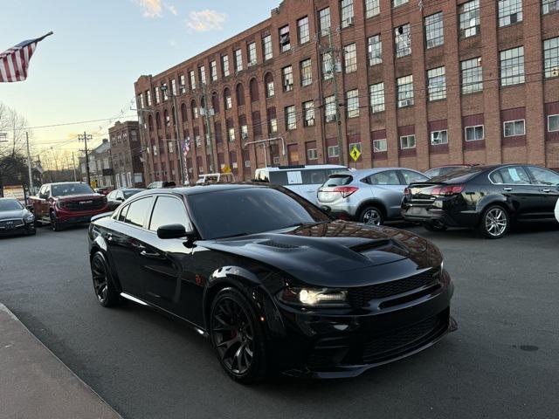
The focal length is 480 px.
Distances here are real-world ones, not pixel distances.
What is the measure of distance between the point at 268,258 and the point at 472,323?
2.38 metres

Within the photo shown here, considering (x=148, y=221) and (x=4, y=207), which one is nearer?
(x=148, y=221)

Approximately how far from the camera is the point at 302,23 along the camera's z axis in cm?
4391

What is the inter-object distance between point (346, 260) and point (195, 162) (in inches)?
2352

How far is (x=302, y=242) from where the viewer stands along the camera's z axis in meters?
3.85

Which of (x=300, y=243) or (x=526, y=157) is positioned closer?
(x=300, y=243)

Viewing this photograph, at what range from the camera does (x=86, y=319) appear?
5738mm

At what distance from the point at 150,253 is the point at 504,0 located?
3357 cm

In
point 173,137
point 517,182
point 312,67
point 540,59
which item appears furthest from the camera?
point 173,137

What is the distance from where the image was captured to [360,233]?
410cm

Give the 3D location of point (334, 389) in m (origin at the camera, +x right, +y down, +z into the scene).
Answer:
(0.40, 1.32, 3.48)

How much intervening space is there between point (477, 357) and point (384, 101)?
3612cm

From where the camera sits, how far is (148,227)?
5.21 metres

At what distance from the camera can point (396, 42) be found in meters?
37.0

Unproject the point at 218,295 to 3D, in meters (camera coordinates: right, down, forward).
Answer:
(-0.48, 0.69, 3.81)

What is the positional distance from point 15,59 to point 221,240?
1011 centimetres

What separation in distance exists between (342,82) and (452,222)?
109 feet

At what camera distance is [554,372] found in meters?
3.53

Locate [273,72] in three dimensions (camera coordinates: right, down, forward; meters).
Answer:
(-0.57, -13.83, 48.00)

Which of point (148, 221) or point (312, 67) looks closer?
point (148, 221)

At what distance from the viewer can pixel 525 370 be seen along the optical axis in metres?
3.58

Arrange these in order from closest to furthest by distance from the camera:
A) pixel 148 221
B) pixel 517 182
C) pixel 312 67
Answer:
1. pixel 148 221
2. pixel 517 182
3. pixel 312 67

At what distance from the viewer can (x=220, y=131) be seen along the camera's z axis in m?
57.0
